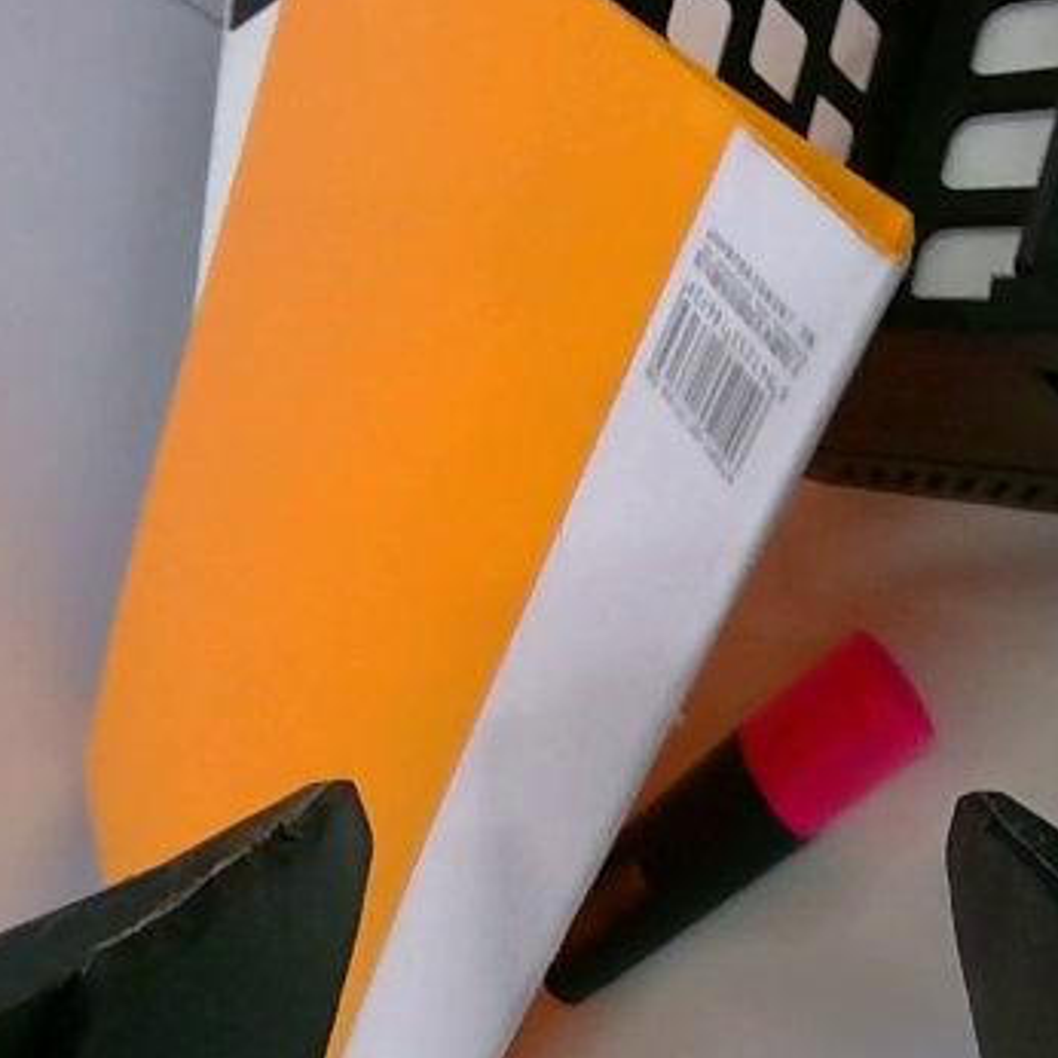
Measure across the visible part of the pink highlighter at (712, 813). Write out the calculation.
True size ≈ 2.6 cm
Edge pixels: (683, 777), (763, 874)
Apparent size = √((763 - 683)² + (874 - 777)²) = 126 px
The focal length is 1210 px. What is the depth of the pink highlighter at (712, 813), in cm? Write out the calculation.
Distance = focal length × true size / apparent size = 1210 × 2.6 / 126 = 25.0 cm
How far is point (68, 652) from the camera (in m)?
0.420
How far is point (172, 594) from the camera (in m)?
0.323
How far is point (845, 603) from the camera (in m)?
0.246
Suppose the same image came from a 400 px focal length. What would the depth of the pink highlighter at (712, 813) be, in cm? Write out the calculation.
Distance = focal length × true size / apparent size = 400 × 2.6 / 126 = 8.3 cm
